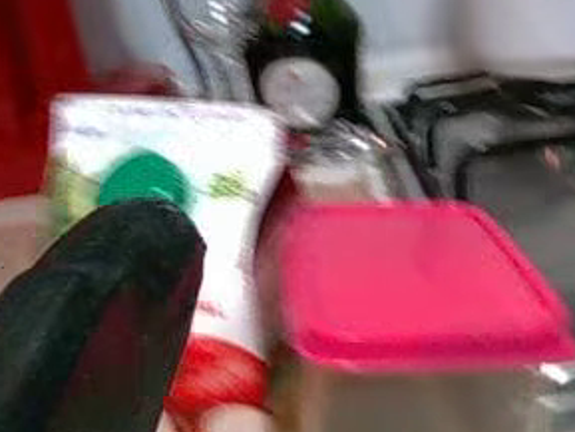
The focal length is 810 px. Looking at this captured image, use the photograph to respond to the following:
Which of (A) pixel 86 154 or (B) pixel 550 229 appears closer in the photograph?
(A) pixel 86 154

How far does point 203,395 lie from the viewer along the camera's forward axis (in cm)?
22.2

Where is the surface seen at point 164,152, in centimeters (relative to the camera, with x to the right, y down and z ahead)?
(-3.5, -1.8, 23.4)

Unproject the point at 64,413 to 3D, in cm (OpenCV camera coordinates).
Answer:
(-1.8, 1.6, 6.8)

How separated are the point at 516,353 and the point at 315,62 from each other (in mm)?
427

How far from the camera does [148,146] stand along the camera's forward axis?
23.4 centimetres

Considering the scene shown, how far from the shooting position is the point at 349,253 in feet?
0.740

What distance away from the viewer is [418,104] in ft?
1.906

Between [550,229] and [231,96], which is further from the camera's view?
[231,96]

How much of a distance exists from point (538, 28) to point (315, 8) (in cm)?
16.6

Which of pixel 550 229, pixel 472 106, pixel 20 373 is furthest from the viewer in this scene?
pixel 472 106

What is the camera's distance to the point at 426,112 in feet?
1.859

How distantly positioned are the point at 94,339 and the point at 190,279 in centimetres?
2.6

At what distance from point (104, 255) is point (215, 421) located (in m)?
0.152

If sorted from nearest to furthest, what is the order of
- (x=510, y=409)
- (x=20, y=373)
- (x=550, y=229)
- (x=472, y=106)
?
(x=20, y=373) → (x=510, y=409) → (x=550, y=229) → (x=472, y=106)

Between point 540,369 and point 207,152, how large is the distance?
4.33 inches

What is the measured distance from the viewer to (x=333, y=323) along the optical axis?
0.193m

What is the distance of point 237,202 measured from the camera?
0.233 meters

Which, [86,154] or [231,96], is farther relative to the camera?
[231,96]

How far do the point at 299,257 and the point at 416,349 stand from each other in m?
0.053

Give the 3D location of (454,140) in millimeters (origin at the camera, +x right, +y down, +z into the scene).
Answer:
(108, -49, 511)

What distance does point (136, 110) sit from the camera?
24.0 centimetres

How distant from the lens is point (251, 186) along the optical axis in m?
0.236
